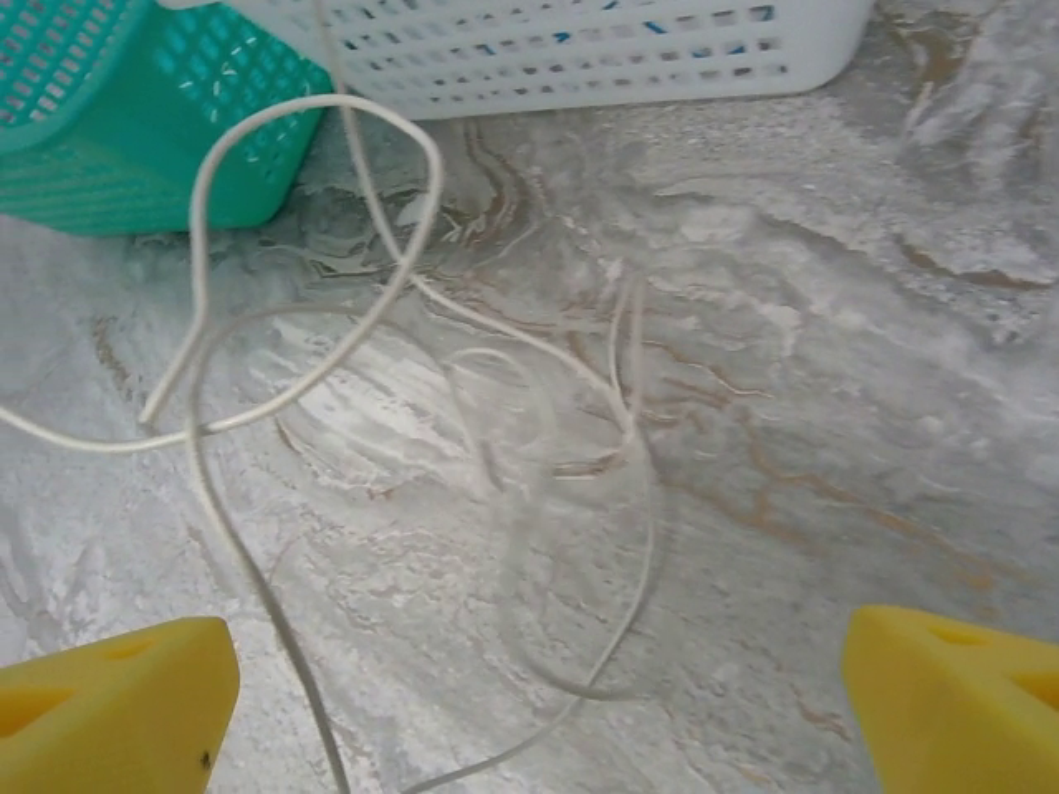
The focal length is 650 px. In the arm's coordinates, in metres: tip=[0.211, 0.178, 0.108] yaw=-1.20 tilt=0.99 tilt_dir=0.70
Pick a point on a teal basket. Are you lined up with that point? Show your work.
Teal basket: pixel (119, 90)
Where the gripper would land if it went straight down: (694, 676)
Offset right in the picture ≈ -0.153 m
Offset up in the picture ≈ 0.191 m
Picture right, in the arm's axes = (cos(yaw), sin(yaw)) = (cos(-1.20), sin(-1.20)) = (0.362, -0.932)
Picture up, in the arm's axes = (-sin(yaw), cos(yaw)) = (0.932, 0.362)
Move = offset right × picture right + offset up × picture up = -0.153 × (0.362, -0.932) + 0.191 × (0.932, 0.362) = (0.123, 0.212) m
Goal = tip + move = (0.211, 0.178) + (0.123, 0.212) = (0.334, 0.390) m
Length of the move = √(0.123² + 0.212²) = 0.245 m
Lined up (within 0.02 m)? 0.245 ≥ 0.02, so no
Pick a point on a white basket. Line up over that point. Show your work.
White basket: pixel (432, 58)
Where the gripper would land if it went straight down: (694, 676)
Offset right in the picture ≈ -0.055 m
Offset up in the picture ≈ 0.206 m
Picture right, in the arm's axes = (cos(yaw), sin(yaw)) = (cos(-1.20), sin(-1.20)) = (0.362, -0.932)
Picture up, in the arm's axes = (-sin(yaw), cos(yaw)) = (0.932, 0.362)
Move = offset right × picture right + offset up × picture up = -0.055 × (0.362, -0.932) + 0.206 × (0.932, 0.362) = (0.172, 0.126) m
Goal = tip + move = (0.211, 0.178) + (0.172, 0.126) = (0.383, 0.304) m
Length of the move = √(0.172² + 0.126²) = 0.213 m
Lined up to begin with (within 0.02 m)? 0.213 ≥ 0.02, so no
